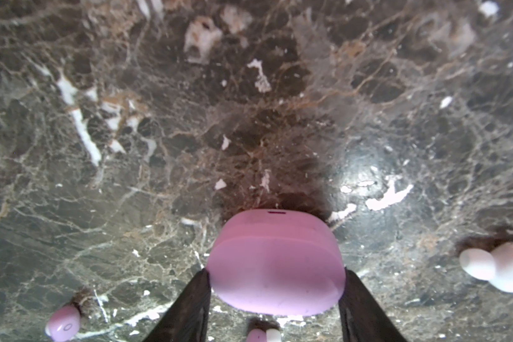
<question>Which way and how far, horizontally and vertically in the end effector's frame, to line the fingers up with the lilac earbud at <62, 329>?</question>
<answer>13.7 centimeters left and 6.6 centimeters down</answer>
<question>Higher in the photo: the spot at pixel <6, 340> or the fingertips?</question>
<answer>the fingertips</answer>
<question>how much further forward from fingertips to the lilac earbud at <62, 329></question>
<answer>roughly 1.7 centimeters</answer>
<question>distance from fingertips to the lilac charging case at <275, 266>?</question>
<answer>roughly 1.9 centimeters</answer>
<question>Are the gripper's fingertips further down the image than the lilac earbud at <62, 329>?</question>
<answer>no</answer>
